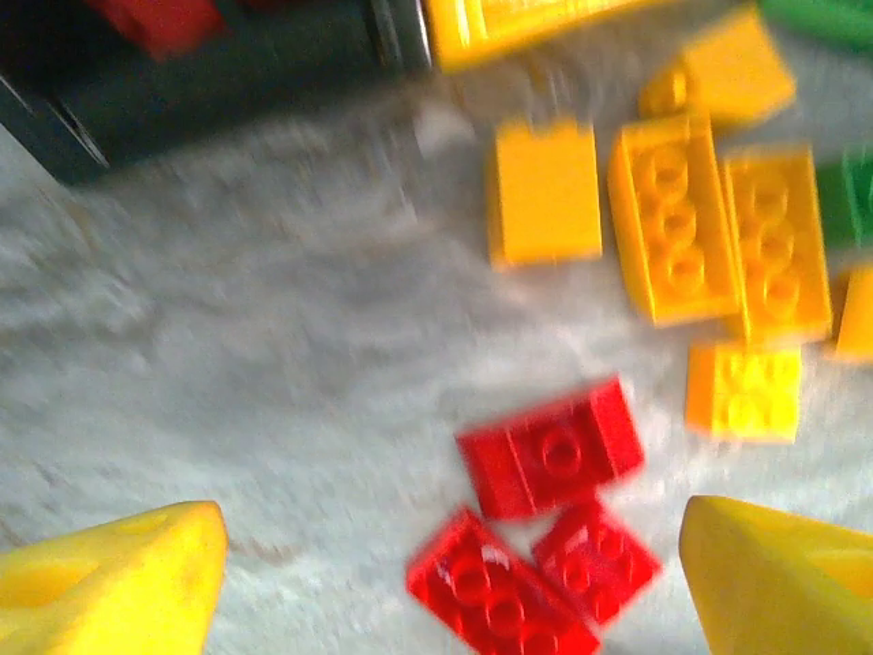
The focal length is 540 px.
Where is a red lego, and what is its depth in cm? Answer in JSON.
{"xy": [540, 460], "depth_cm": 18.2}
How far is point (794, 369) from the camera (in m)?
0.185
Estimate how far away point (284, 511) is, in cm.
19.6
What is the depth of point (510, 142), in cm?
16.8
